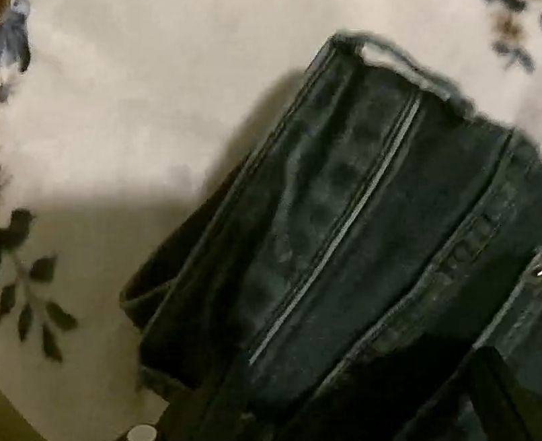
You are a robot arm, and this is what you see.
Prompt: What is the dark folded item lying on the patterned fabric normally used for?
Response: Wearing as clothing

Prompt: Tell me how far it is between the floral cloth at (233, 9) and pixel (194, 92). Give it in inches.
Response: approx. 1.6 inches

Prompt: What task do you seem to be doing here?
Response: Folding or handling a garment

Prompt: If I'm looking through this camera, how far away is pixel (200, 13) (inches)?
Response: approx. 6.4 inches

Prompt: How far does the floral cloth at (233, 9) lie from the point of view of this shot (inches)?
Response: approx. 6.3 inches

Prompt: Camera distance of pixel (502, 335) (inches)?
Response: approx. 4.1 inches

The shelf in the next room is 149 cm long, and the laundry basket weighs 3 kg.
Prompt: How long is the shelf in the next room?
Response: 149 cm

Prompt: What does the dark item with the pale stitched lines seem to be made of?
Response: It seems to be made of denim fabric.

